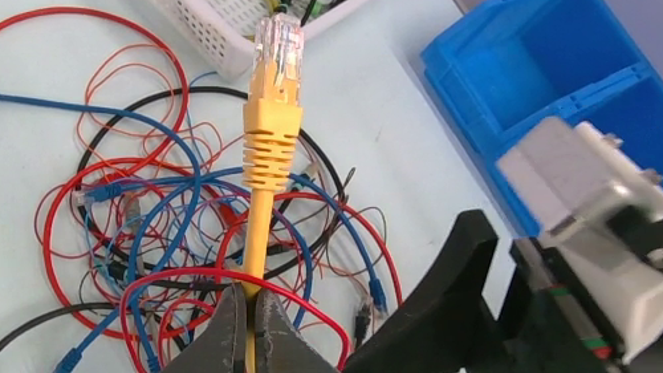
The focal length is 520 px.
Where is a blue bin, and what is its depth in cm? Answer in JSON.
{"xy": [540, 52], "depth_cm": 74.1}
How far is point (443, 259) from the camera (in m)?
0.237
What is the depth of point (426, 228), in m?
0.592
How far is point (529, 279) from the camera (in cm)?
20.6
